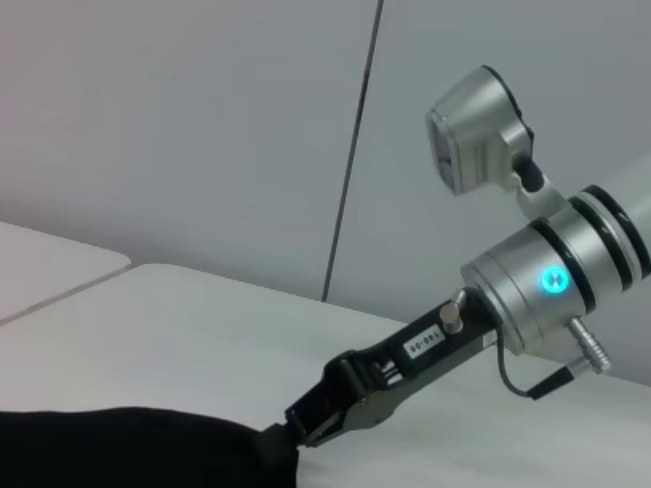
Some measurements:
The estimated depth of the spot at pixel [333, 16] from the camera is 83.5 cm.
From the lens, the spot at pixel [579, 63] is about 80.1 cm away.
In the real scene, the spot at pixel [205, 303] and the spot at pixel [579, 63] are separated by 36.2 cm, point to point.
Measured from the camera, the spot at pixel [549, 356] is 83.9 cm away.
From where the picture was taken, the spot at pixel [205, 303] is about 79.2 cm away.
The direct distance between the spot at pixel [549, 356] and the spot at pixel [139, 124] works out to 41.9 cm.
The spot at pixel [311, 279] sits 88.4 cm from the camera.
